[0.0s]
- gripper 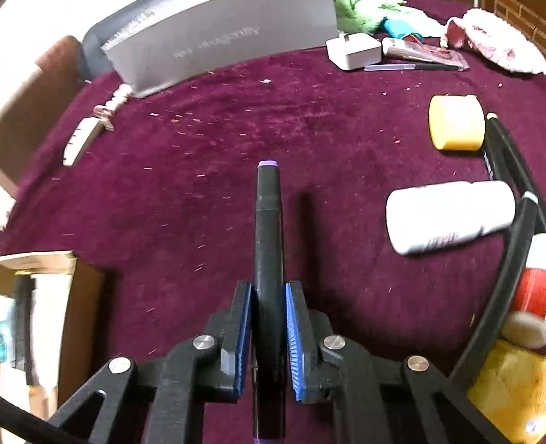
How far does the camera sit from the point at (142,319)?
Approximately 16.8 centimetres
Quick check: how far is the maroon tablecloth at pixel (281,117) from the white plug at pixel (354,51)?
Approximately 10.6 centimetres
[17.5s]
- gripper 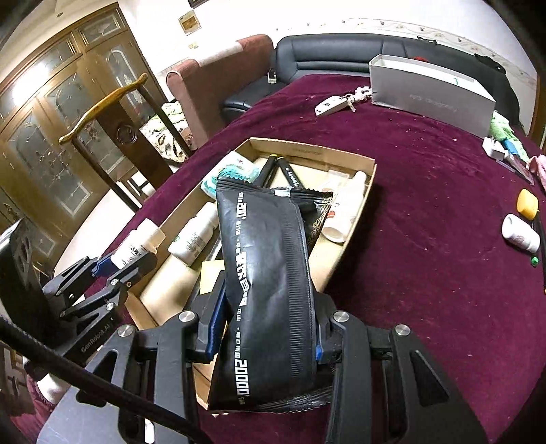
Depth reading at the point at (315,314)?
Approximately 7.8 centimetres
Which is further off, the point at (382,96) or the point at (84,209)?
The point at (84,209)
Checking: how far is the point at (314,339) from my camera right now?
Approximately 7.1 centimetres
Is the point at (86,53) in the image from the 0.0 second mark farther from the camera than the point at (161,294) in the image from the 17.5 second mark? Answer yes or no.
Yes
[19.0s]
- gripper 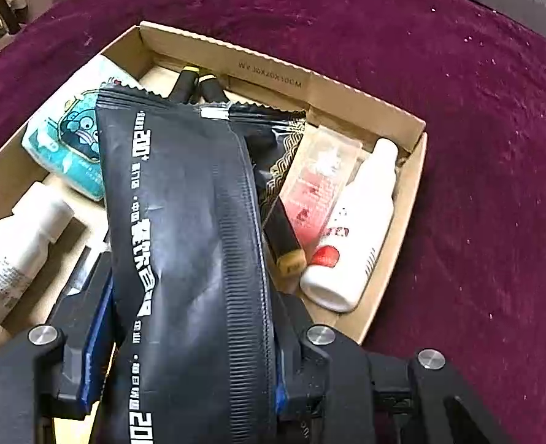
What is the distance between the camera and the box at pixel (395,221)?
Approximately 18.0 centimetres
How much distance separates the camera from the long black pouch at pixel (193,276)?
Approximately 8.3 centimetres
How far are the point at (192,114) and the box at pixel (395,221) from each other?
Approximately 11.3 centimetres
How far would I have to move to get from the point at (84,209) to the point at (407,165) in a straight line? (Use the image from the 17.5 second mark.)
Approximately 319.9 centimetres
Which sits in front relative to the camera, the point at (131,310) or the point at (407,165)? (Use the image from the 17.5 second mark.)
The point at (131,310)
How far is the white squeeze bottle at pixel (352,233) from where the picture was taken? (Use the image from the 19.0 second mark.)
Approximately 17.3 centimetres
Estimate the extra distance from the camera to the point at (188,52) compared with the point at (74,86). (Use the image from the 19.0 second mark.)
Approximately 4.5 centimetres
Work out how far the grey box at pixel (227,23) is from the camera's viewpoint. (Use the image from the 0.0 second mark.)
Approximately 24.8 centimetres
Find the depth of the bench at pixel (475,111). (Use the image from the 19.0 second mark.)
Approximately 25.5 centimetres
